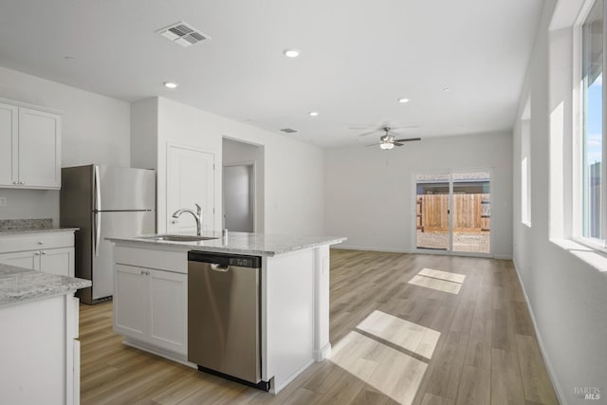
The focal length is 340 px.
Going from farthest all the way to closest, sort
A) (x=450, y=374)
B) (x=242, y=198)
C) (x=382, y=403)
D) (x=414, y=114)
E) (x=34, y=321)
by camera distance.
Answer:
1. (x=242, y=198)
2. (x=414, y=114)
3. (x=450, y=374)
4. (x=382, y=403)
5. (x=34, y=321)

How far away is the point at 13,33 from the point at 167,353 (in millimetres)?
3106

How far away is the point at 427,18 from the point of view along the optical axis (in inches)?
113

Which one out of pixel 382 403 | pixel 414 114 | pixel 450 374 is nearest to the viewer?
pixel 382 403

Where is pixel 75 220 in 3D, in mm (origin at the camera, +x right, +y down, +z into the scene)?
(-2807, 222, 4223)

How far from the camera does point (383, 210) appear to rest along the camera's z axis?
340 inches

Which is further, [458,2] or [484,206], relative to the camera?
[484,206]

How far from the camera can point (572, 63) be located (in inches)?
91.0

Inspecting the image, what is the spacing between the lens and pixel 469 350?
2746mm

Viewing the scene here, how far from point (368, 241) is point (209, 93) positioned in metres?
5.66

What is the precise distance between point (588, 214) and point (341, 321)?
2236 mm

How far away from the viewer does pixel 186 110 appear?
528 centimetres

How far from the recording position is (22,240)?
358 cm

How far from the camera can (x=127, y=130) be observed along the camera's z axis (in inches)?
201

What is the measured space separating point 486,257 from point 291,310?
6.63m

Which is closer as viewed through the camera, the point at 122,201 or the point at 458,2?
the point at 458,2

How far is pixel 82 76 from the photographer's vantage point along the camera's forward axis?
406cm

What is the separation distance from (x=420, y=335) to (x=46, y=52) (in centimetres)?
453

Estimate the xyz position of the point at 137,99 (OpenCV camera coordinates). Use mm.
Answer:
(-2378, -1485, 4930)

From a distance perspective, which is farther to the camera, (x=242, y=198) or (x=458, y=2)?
(x=242, y=198)

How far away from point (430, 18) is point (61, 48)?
3466mm

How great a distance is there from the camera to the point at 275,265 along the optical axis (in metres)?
2.12

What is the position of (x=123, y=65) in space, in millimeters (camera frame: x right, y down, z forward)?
(-1976, -1501, 3771)
